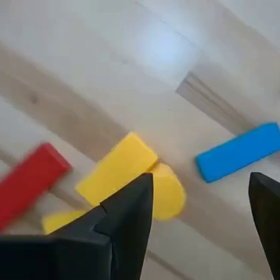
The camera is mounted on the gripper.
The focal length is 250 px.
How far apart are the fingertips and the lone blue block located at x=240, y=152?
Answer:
11.1 cm
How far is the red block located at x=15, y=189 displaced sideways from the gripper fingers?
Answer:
left 13.8 cm
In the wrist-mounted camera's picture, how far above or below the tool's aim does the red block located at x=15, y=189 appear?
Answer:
down 4.9 cm
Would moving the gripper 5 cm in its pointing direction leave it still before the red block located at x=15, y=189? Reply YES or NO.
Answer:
YES
